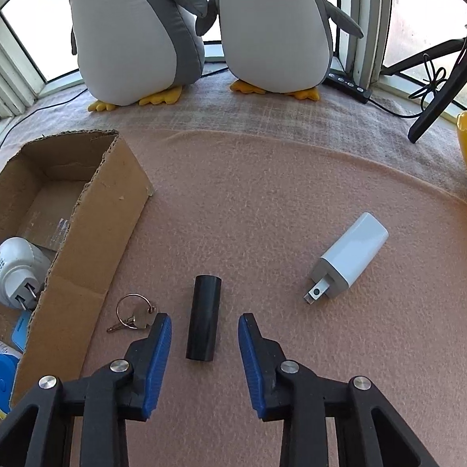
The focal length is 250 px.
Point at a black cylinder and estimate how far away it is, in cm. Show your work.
Pixel: (203, 319)
Opposite edges: (198, 361), (209, 275)
Apparent size = √((209 - 198)² + (361 - 275)²) = 87 px
True size ≈ 5.2 cm
Depth = focal length × true size / apparent size = 250 × 5.2 / 87 = 14.9 cm
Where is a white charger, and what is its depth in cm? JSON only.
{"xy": [347, 256], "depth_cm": 11.5}
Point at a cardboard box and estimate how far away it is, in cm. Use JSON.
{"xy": [92, 282], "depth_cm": 14.8}
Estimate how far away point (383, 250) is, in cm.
14.4
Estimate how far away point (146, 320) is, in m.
0.156
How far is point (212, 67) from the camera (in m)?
0.277
